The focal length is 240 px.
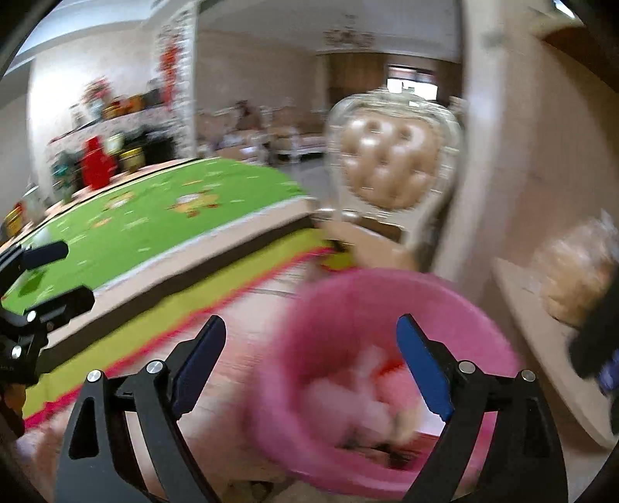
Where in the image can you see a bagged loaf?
(577, 271)

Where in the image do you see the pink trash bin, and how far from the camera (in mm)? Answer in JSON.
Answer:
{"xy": [348, 294], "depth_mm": 264}

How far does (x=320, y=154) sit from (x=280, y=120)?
1029mm

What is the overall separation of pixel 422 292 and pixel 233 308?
0.215m

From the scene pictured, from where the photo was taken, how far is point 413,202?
814 millimetres

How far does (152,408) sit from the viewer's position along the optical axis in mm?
48

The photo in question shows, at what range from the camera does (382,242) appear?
88.1cm

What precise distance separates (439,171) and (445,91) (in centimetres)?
427.7

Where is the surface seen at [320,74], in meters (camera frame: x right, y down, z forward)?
(0.211, -4.246, 4.399)

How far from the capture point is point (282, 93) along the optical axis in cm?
386.7

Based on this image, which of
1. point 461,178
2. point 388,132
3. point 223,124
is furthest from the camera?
point 223,124

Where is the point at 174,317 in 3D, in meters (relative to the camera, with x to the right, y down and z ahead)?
(-0.145, 0.065, 0.216)

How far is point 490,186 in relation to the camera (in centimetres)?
26.4

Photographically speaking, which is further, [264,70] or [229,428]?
[264,70]

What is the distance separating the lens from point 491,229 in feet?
0.933

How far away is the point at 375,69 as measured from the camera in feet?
12.570

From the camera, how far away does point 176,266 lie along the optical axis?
0.942ft

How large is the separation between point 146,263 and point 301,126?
4.845m

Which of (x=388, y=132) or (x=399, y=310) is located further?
(x=388, y=132)

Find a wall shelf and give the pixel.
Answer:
(542, 329)
